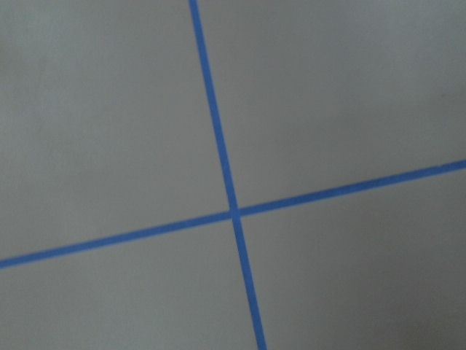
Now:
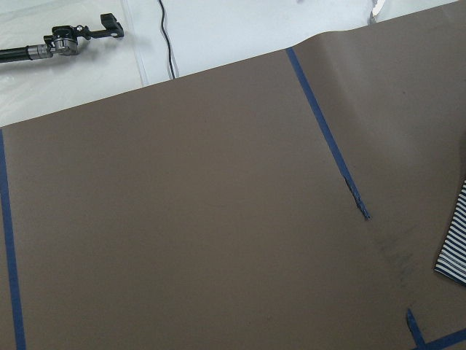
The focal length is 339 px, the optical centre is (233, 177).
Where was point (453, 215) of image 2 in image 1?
out of view
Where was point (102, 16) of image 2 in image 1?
out of view
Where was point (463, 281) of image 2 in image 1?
out of view
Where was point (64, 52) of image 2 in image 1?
out of view
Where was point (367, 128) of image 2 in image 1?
out of view
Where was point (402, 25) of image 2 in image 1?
out of view
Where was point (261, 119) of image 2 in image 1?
out of view
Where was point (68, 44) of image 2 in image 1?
out of view
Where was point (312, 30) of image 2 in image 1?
out of view
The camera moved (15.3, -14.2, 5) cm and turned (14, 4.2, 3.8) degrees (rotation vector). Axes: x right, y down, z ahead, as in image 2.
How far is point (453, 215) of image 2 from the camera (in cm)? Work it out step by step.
Match in image 1: out of view, so can't triangulate
Depth by eye ≈ 39.8 cm
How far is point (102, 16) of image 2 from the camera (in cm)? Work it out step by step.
Match in image 1: out of view, so can't triangulate
Depth by eye ≈ 53.4 cm
